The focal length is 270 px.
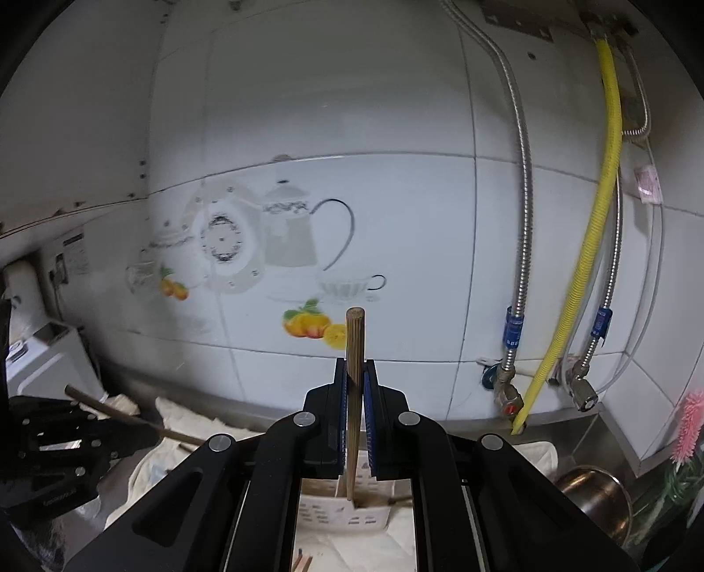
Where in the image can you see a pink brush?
(687, 422)

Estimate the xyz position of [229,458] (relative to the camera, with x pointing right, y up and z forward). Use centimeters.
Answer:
(-3.5, -4.6, 6.3)

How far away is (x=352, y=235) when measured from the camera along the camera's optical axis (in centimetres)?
29.4

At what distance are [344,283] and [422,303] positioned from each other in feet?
0.31

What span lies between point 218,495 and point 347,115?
0.32 metres

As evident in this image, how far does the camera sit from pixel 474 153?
0.782 ft

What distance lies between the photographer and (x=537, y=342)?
300 millimetres

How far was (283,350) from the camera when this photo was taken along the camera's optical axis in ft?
1.20

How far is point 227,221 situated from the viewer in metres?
0.31

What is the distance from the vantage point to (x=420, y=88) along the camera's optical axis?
0.22m

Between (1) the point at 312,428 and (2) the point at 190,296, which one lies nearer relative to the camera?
(1) the point at 312,428

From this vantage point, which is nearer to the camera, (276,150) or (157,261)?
(276,150)

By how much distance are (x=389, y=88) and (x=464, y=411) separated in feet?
1.44

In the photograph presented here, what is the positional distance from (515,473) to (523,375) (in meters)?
0.34

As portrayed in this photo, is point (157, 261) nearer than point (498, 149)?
No

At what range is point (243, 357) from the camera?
38.5 cm

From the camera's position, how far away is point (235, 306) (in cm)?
35.3

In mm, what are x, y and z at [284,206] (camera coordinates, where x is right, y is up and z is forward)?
(-77, 107, 293)
